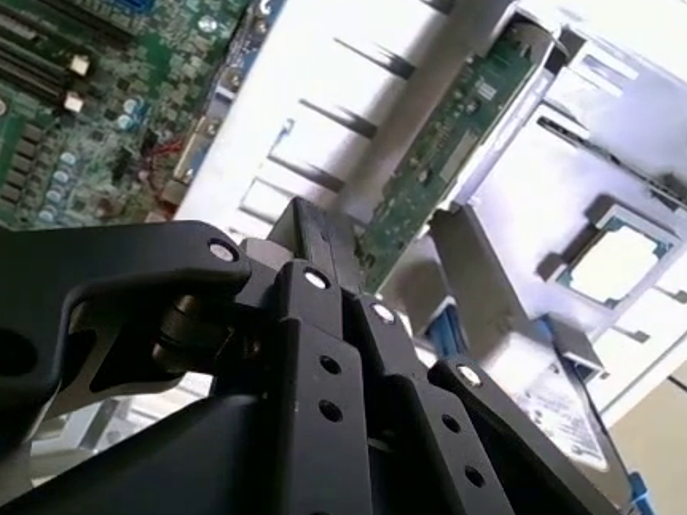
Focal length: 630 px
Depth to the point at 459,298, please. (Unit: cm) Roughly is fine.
Roughly 33 centimetres.
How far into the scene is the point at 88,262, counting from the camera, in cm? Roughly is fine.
Roughly 9 centimetres.
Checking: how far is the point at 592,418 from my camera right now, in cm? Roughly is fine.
Roughly 38 centimetres.
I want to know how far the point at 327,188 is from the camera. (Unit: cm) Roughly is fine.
Roughly 39 centimetres.
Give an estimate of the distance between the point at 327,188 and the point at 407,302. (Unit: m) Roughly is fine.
Roughly 0.10 metres.
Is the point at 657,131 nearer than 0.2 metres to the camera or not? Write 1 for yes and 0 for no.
0
